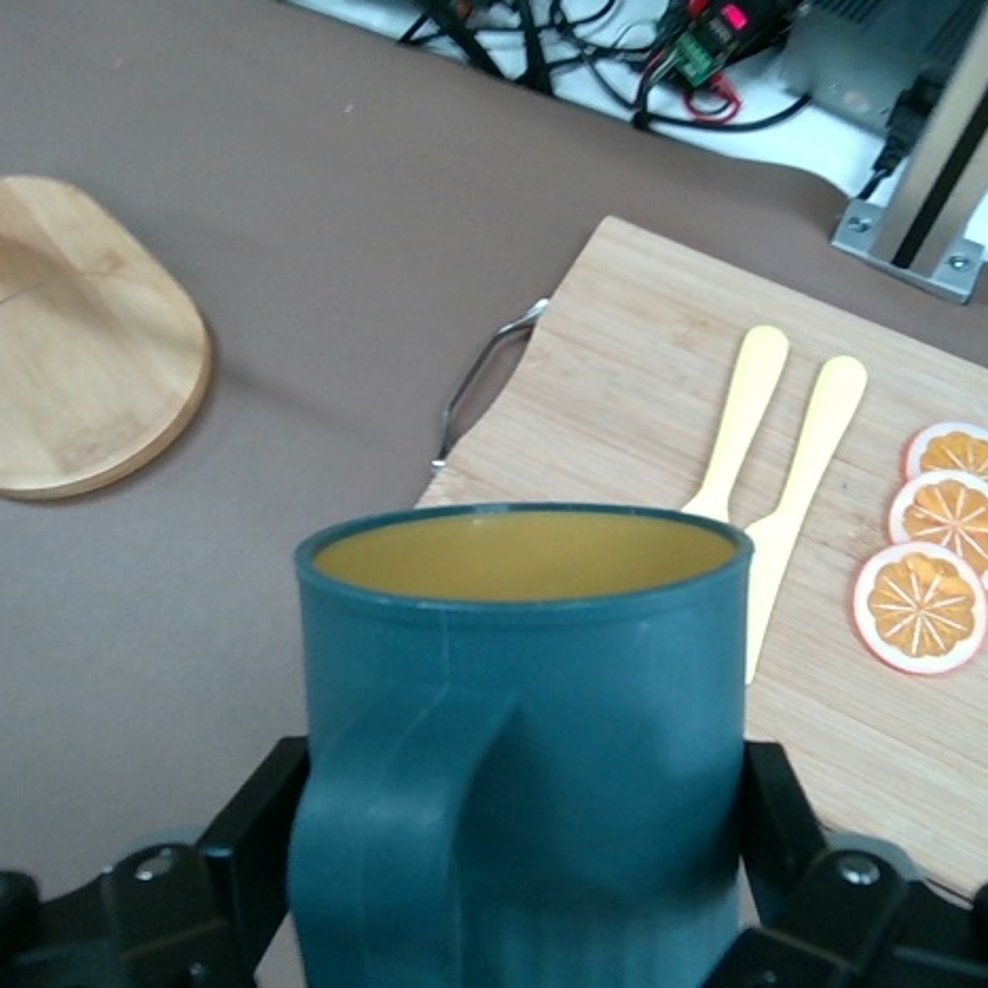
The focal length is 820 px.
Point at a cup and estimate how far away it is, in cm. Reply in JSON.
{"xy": [517, 819], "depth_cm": 11.2}
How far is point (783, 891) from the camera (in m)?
0.118
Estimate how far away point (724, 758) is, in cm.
13.0
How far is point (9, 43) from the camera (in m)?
0.522
